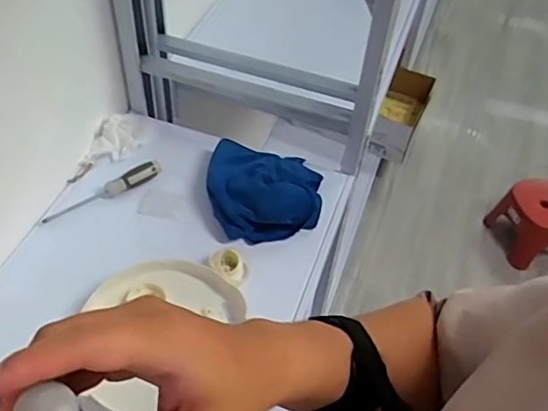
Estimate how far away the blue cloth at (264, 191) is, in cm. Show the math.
Edges: (206, 178), (323, 178)
Actual span ~ 17.5 cm
Span in the image = 323 - 206 = 117 px
Focal length ~ 570 px
Depth = focal length * actual span / span in the image = 570 * 17.5 / 117 = 85.3 cm
